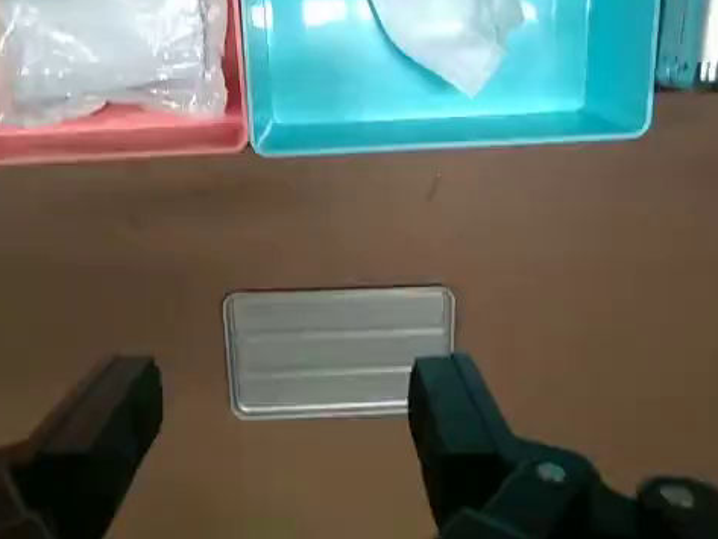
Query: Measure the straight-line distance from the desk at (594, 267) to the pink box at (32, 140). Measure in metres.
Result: approx. 0.567 m
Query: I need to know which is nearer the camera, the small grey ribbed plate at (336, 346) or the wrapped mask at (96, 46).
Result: the wrapped mask
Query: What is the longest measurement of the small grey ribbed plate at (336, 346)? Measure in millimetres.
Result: approx. 240 mm
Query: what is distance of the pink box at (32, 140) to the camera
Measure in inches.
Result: approx. 21.5 in
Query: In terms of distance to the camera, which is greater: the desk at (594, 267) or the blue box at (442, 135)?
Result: the desk
